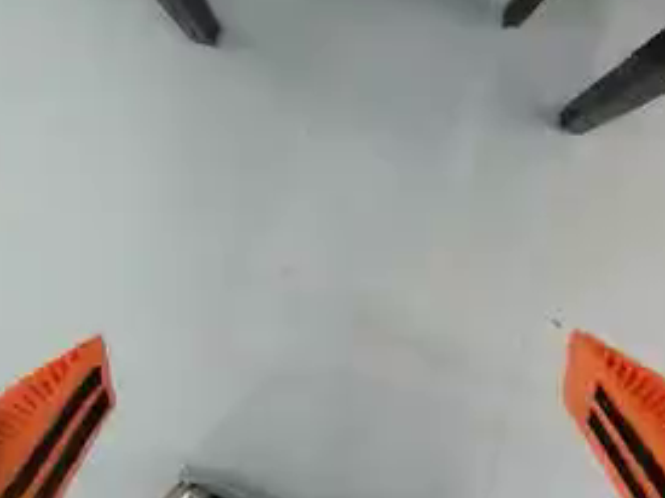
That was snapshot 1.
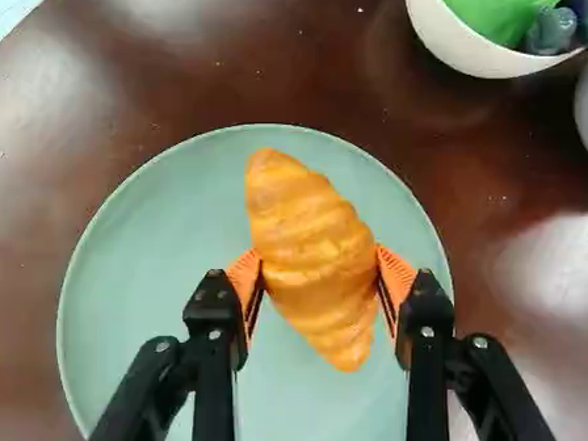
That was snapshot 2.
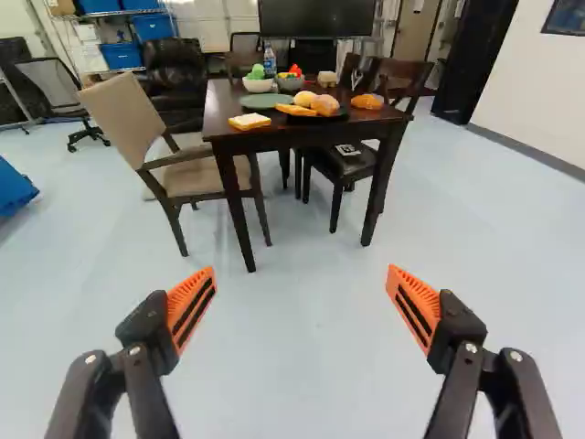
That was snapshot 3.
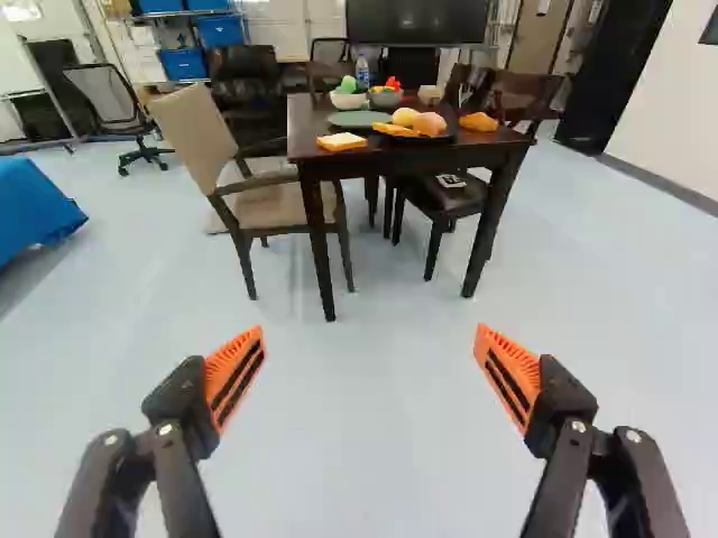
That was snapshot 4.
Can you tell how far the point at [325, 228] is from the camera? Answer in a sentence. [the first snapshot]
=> It's roughly 105.6 cm from the lens.
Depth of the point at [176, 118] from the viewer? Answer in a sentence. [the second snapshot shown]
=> That's 24.4 cm.
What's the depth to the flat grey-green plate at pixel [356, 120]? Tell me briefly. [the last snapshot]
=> Depth: 100.2 cm.
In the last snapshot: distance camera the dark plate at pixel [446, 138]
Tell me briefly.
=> Around 83.4 cm.
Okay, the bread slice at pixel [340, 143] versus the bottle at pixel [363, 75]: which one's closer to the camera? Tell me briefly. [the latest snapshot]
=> The bread slice.
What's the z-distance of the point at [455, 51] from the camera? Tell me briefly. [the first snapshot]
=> About 103.9 cm from the camera.
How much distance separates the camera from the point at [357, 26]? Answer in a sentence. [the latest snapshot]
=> I'd estimate 305.6 cm.
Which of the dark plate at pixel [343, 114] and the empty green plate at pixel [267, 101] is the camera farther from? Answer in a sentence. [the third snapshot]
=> The empty green plate is the more distant one.
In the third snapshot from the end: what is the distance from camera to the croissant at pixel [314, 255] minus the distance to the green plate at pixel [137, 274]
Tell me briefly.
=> -6.1 cm, approximately.
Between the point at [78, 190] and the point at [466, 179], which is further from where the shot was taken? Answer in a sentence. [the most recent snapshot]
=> It would be the point at [78, 190].
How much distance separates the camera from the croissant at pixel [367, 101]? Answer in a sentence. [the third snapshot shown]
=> The croissant at pixel [367, 101] sits about 90.8 cm away.
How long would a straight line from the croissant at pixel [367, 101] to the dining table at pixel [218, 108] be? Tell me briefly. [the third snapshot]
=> Around 63.1 cm.
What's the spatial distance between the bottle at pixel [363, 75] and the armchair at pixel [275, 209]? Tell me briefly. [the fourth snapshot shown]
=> Looks like 77.6 cm.
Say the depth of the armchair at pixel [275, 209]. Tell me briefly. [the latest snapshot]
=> Looks like 113.4 cm.
